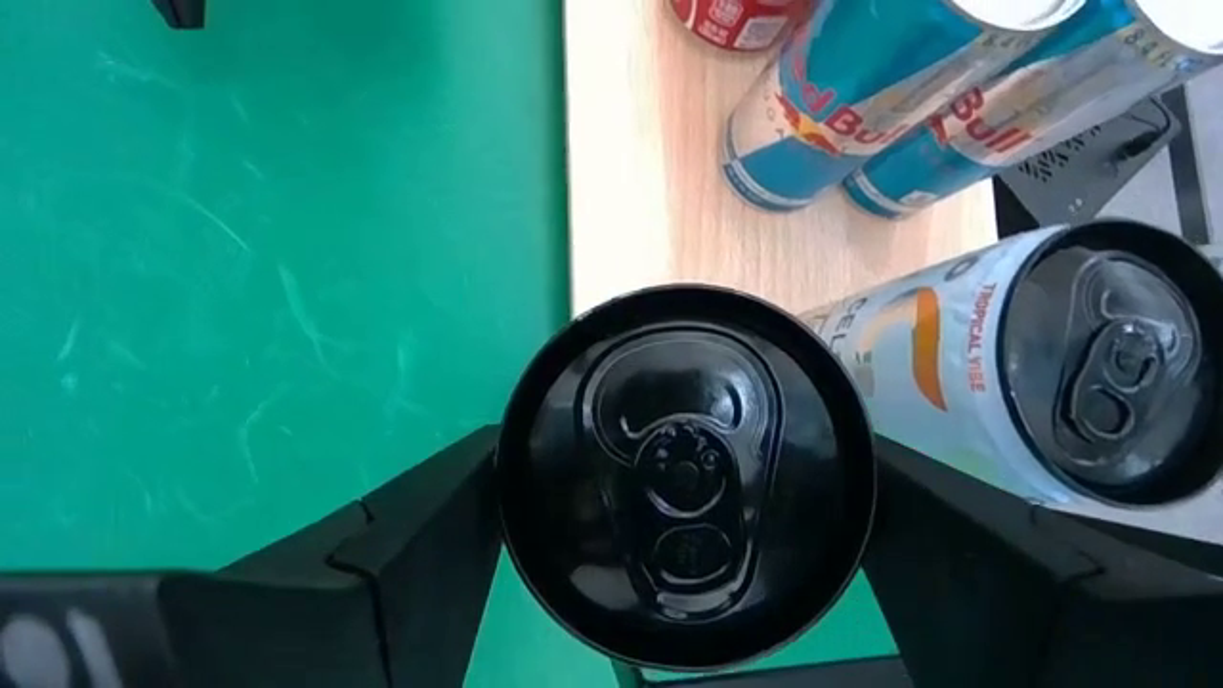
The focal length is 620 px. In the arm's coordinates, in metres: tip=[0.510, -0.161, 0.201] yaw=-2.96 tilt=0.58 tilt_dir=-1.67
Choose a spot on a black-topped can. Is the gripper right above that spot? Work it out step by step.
Black-topped can: at (685, 455)
Where the gripper would land: (679, 451)
Error right in the image ≈ -0.004 m
Error up in the image ≈ -0.001 m
Image right, in the arm's axes = (cos(yaw), sin(yaw)) = (cos(-2.96), sin(-2.96)) = (-0.984, -0.181)
Image up, in the arm's axes = (-sin(yaw), cos(yaw)) = (0.181, -0.984)
Move = error right · image right + error up · image up = -0.004 · (-0.984, -0.181) + (-0.001) · (0.181, -0.984) = (0.004, 0.002) m
Goal = tip + move = (0.510, -0.161) + (0.004, 0.002) = (0.514, -0.159) m
Length of the move = √(0.004² + 0.002²) = 0.004 m
Lined up (within 0.02 m)? 0.004 < 0.02, so yes
